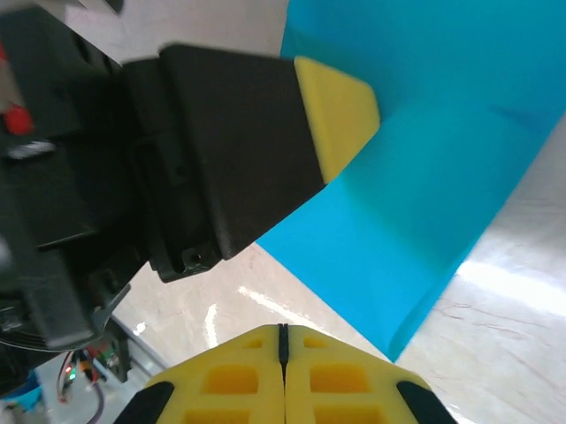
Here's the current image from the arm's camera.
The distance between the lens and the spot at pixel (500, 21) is 9.5 cm.
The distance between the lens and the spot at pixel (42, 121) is 6.7 cm.
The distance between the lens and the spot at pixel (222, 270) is 21.1 cm.
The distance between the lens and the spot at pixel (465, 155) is 11.0 cm.
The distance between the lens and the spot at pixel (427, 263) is 12.9 cm.
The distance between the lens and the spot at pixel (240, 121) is 9.1 cm.
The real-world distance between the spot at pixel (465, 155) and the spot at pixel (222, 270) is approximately 14.7 cm.
